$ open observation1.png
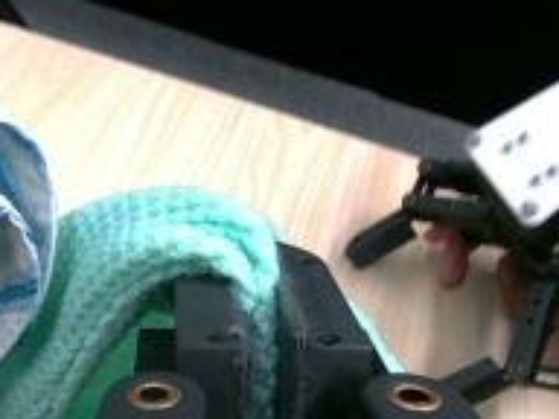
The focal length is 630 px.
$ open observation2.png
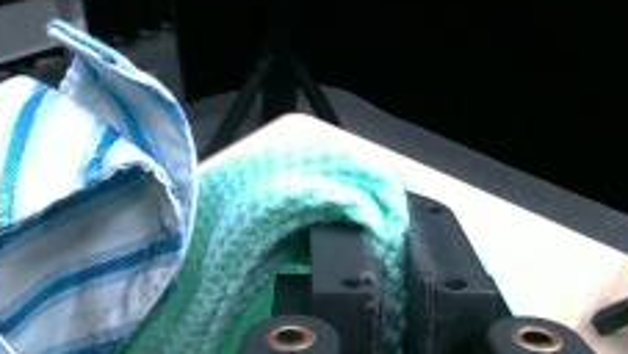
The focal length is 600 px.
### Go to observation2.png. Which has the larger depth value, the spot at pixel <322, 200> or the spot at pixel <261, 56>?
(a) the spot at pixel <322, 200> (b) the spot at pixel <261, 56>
b

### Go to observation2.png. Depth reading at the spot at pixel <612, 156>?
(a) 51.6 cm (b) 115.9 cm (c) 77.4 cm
b

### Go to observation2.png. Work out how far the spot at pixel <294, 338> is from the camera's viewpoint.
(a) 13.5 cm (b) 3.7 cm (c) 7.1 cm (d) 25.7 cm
c

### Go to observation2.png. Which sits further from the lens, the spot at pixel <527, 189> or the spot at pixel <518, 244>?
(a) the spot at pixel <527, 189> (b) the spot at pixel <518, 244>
a

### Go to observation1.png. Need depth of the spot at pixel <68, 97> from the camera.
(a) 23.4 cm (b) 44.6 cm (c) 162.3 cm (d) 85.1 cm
b

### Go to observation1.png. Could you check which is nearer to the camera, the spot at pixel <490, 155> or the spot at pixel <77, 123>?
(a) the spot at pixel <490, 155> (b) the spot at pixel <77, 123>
a

